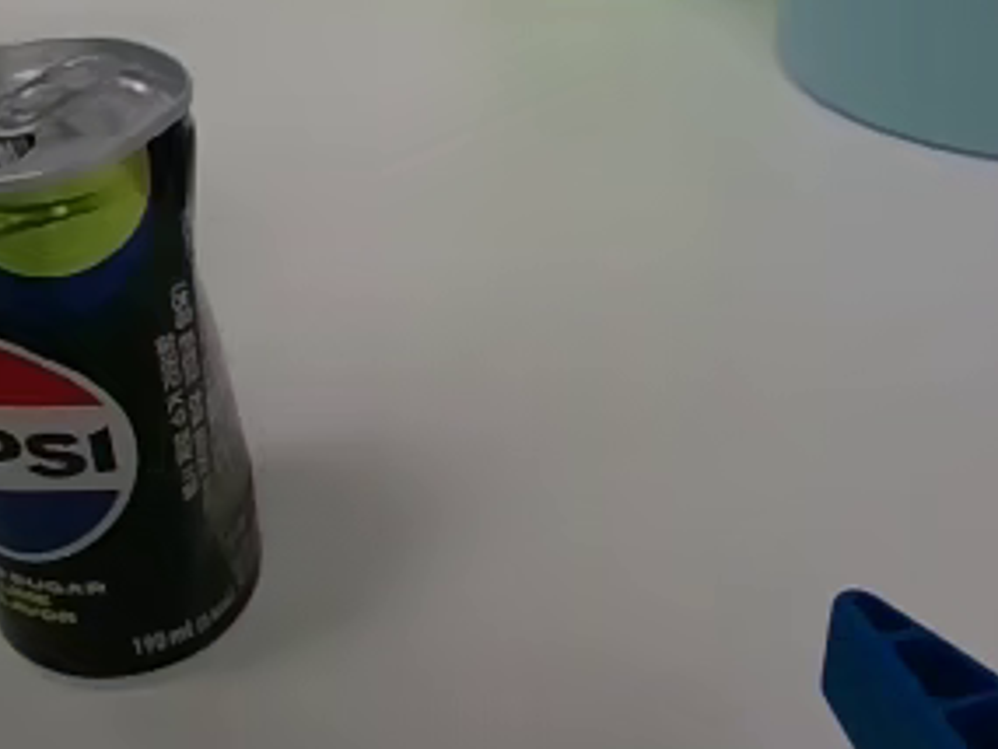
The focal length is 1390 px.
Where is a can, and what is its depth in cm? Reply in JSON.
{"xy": [68, 362], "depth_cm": 20.7}
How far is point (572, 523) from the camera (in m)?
0.27
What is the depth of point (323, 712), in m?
0.24
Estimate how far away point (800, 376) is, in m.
0.30
